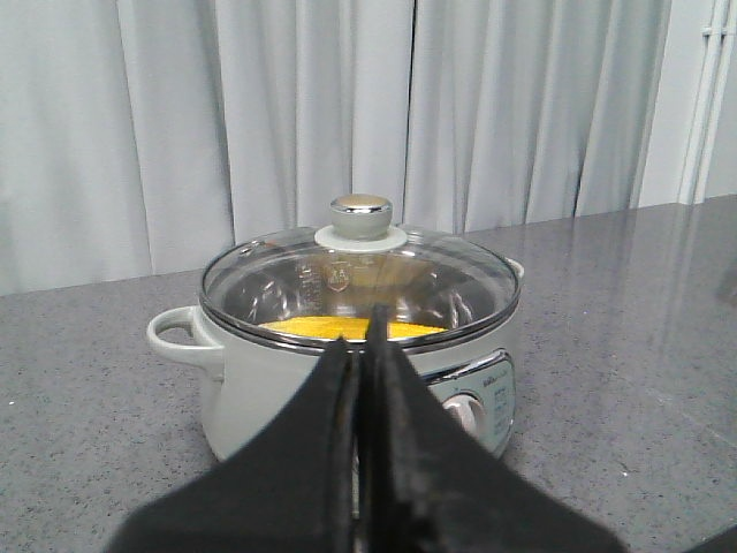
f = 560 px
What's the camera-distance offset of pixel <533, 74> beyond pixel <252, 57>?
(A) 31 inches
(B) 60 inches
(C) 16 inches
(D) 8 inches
D
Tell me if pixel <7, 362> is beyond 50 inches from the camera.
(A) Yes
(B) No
B
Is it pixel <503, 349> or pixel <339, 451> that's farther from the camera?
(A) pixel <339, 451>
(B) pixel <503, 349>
B
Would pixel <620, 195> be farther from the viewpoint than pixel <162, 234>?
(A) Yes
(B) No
A
